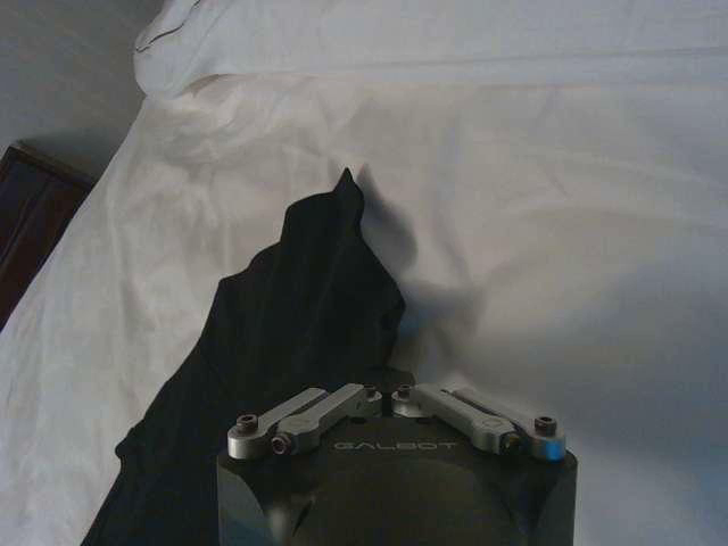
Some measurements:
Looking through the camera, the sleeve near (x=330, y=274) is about 29.1 centimeters away.
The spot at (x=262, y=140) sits 52.5 centimeters from the camera.
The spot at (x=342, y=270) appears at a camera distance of 28.0 centimeters.
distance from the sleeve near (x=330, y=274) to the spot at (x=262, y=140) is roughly 29.8 centimeters
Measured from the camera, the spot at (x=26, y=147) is 278.4 centimeters away.
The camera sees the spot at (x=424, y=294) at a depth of 24.7 centimeters.
